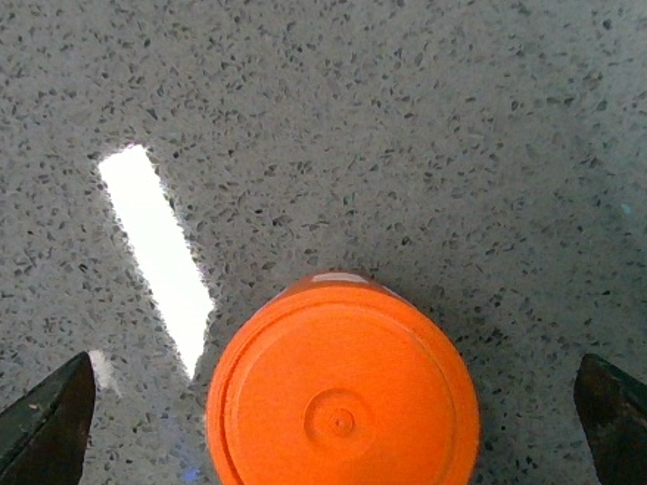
nearer the camera? the surface at (385, 412) or the surface at (139, 465) Answer: surface at (385, 412)
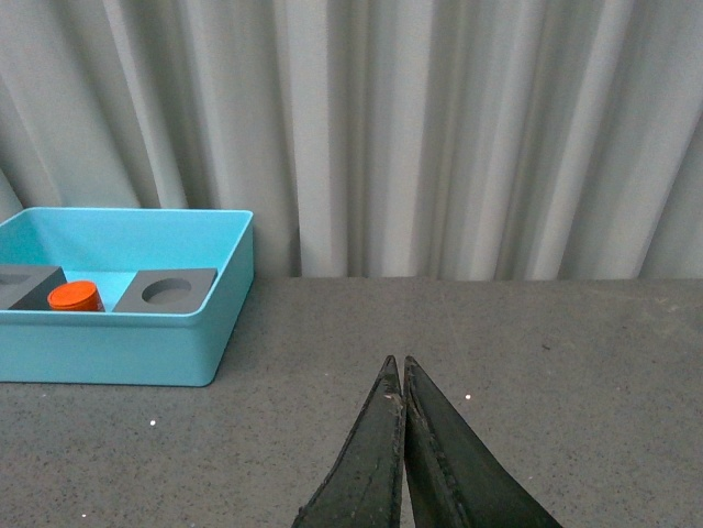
nearer the camera? the surface at (261, 415) or the surface at (160, 228) Answer: surface at (261, 415)
